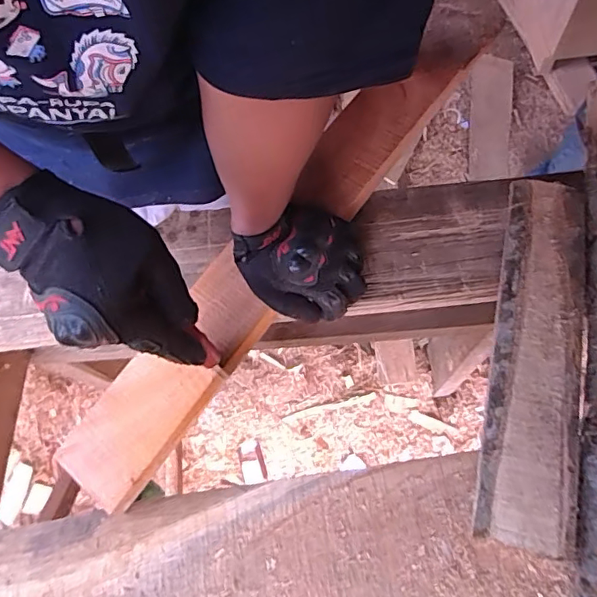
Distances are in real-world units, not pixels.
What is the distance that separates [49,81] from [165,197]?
283 mm

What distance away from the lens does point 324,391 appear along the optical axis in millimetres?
1248

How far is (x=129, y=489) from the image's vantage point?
544mm

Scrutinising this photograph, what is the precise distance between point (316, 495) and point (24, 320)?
394 mm

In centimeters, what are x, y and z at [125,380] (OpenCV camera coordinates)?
(-18.1, 8.1, 56.3)

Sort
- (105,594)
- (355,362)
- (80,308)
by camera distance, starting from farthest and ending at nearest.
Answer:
(355,362), (105,594), (80,308)

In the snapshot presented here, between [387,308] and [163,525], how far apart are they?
1.060ft

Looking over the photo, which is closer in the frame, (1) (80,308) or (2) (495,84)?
(1) (80,308)

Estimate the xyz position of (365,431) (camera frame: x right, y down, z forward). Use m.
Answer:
(0.158, 0.296, 1.253)

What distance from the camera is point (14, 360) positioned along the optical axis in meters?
0.681

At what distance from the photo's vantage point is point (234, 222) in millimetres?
529

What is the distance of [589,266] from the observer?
57.2cm

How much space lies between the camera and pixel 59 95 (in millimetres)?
283

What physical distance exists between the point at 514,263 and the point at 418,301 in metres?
0.117

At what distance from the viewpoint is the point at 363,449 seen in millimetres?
1261

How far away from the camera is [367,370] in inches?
49.12

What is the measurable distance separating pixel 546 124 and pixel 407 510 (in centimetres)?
120.8

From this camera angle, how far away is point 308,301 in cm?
57.0

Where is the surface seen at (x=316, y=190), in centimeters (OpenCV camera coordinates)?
(2.3, -13.3, 61.0)

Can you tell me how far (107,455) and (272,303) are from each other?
22.1 cm

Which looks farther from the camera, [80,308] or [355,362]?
[355,362]

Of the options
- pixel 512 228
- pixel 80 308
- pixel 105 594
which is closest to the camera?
pixel 80 308
